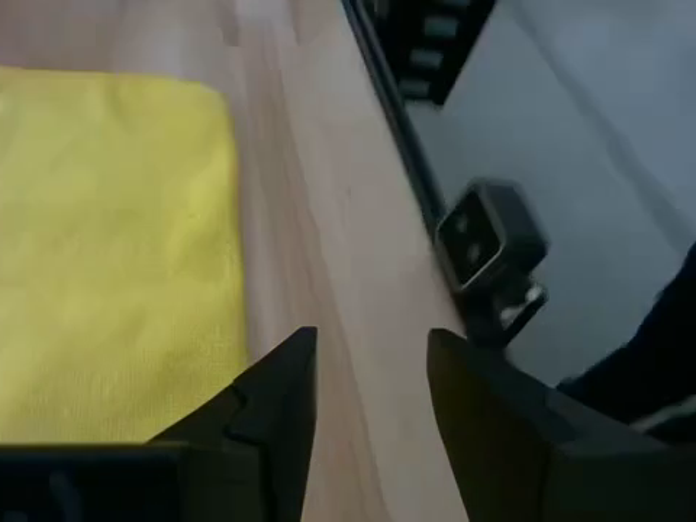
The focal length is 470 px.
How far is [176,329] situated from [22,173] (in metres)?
0.117

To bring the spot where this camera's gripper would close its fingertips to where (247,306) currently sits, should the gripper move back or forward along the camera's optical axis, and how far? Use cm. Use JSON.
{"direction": "forward", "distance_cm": 11.3}

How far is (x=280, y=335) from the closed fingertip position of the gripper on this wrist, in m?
0.116

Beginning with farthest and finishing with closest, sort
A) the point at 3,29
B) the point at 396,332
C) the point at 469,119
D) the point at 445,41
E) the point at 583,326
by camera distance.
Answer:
1. the point at 469,119
2. the point at 583,326
3. the point at 445,41
4. the point at 3,29
5. the point at 396,332

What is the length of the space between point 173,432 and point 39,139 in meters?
0.247

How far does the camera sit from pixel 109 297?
204 millimetres

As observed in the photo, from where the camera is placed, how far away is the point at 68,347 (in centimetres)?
18.7

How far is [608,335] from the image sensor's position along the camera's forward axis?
1460 millimetres

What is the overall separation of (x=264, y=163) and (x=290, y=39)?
5.69 inches

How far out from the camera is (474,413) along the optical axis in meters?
0.079

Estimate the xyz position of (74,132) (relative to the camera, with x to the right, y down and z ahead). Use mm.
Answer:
(-151, -71, 253)

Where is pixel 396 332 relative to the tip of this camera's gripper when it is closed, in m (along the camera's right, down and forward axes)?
(0.018, 0.016, 0.129)

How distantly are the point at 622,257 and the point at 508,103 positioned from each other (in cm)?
84.6

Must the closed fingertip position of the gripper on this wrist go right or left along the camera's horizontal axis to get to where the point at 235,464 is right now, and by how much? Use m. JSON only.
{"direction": "left", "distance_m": 0.018}

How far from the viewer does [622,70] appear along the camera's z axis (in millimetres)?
2697

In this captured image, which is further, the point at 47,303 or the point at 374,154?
the point at 374,154

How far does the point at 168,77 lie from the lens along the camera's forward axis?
0.990ft

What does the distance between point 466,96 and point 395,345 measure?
202.2 cm

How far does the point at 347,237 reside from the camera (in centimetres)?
26.6

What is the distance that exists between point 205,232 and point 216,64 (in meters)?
0.149

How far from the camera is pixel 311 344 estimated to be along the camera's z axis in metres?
0.096

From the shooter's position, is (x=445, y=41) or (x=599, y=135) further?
(x=599, y=135)

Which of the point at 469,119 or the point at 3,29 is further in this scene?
the point at 469,119

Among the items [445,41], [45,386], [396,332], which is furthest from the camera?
[445,41]

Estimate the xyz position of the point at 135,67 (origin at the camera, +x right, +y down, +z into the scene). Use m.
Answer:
(-0.137, -0.125, 0.298)

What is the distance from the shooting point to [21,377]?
175 mm

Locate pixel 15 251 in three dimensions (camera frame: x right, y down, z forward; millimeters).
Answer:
(-149, -4, 203)
